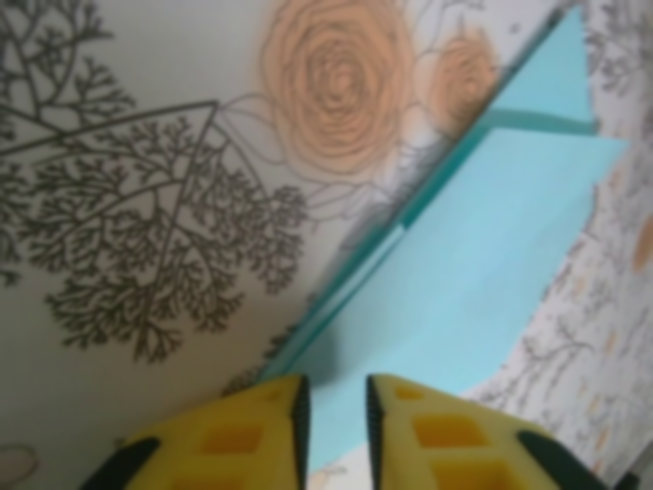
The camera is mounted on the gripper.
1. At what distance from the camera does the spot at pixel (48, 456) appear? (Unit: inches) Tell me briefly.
Depth: 2.6 inches.
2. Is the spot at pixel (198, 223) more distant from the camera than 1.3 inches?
yes
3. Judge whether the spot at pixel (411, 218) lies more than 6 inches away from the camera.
no
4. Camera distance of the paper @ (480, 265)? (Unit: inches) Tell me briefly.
Roughly 5.2 inches.
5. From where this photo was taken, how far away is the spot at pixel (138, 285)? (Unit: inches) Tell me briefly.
I'd estimate 2.7 inches.
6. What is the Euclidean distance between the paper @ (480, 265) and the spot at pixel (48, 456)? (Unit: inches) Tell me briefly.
roughly 4.8 inches
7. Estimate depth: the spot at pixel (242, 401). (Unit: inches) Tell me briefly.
Roughly 3.0 inches.
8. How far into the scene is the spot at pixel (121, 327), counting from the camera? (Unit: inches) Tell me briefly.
It's roughly 2.7 inches from the lens.
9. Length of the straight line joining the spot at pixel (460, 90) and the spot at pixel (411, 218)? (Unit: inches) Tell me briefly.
Estimated: 1.5 inches.
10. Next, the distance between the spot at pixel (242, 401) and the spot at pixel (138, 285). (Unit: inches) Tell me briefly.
~1.1 inches
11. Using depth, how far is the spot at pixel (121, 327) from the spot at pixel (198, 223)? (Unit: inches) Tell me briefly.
I get 0.9 inches.
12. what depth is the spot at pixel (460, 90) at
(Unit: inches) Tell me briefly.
Estimated at 4.2 inches.
